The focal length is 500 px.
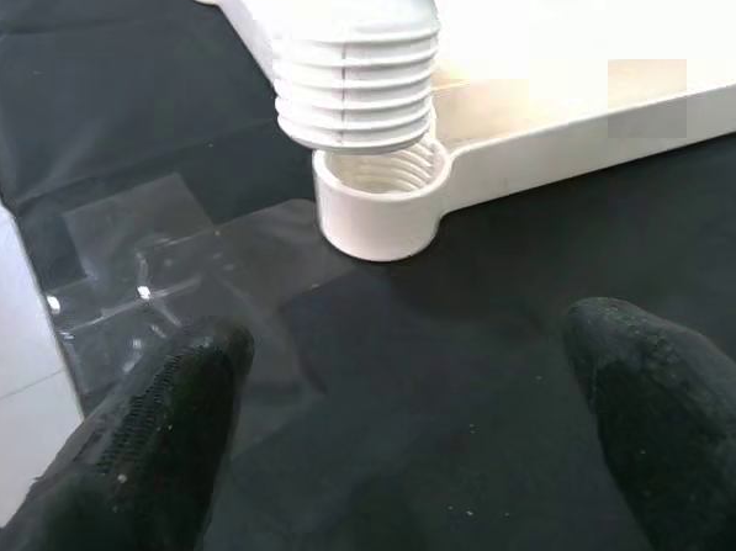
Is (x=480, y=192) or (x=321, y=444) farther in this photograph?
(x=480, y=192)

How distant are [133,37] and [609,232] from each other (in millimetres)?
322

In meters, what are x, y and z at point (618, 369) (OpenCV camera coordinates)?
(0.040, 0.015, 0.079)

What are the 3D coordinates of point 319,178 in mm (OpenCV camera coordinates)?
(-20, -41, 212)

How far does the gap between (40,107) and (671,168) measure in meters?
0.35

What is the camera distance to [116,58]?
0.32 m

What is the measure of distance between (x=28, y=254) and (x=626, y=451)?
0.758 feet

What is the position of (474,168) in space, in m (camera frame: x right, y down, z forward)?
(0.049, -0.049, 0.229)

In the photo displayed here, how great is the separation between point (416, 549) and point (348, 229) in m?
0.12

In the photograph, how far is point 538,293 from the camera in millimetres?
209

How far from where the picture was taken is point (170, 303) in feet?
0.65

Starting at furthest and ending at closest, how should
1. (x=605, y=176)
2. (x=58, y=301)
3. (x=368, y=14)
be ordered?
(x=605, y=176) → (x=58, y=301) → (x=368, y=14)

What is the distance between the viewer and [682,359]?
69 millimetres

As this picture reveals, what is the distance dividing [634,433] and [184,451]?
66mm

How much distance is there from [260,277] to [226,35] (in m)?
0.23

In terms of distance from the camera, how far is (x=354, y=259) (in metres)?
0.22

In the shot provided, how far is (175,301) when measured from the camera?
20.0 cm

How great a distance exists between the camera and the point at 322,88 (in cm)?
15.0

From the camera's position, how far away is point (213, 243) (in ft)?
0.73

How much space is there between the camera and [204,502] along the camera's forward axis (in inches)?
2.84

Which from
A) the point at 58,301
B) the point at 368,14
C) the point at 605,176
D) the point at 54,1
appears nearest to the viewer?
the point at 368,14

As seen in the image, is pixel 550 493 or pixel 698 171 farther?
pixel 698 171

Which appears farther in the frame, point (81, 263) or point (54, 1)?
point (54, 1)
